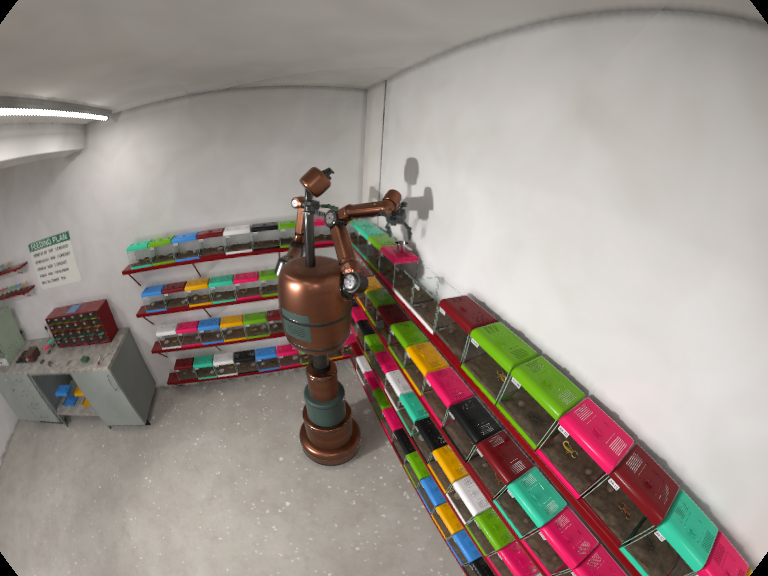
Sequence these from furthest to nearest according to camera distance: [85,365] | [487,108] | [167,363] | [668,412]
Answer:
[167,363]
[85,365]
[487,108]
[668,412]

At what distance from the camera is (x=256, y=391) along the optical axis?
2.597m

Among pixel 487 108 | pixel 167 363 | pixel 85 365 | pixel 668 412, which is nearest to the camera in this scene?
pixel 668 412

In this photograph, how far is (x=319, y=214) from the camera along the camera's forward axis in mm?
1593

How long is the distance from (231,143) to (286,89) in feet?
1.957

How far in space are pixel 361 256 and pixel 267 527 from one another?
2190mm

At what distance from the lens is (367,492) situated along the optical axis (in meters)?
1.776

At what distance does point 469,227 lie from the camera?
1150 mm

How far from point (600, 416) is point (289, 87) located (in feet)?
8.534

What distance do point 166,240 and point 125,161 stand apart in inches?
31.35

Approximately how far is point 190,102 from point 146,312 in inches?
70.28

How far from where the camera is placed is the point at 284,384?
274.1cm

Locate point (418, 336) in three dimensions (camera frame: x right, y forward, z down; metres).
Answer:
(0.199, 1.599, 0.280)

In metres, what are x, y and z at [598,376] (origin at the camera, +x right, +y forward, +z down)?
(0.638, 0.636, 0.263)

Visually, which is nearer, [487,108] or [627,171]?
[627,171]

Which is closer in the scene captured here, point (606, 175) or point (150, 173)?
point (606, 175)

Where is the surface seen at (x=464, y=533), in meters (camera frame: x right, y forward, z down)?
(0.479, 1.172, 1.462)

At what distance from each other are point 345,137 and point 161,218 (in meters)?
1.674

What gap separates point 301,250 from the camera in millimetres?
1870

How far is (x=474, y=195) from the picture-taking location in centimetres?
108.4

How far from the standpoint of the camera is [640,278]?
1.649 feet

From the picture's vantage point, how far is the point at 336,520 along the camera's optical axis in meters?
1.536

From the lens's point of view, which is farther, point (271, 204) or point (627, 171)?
point (271, 204)
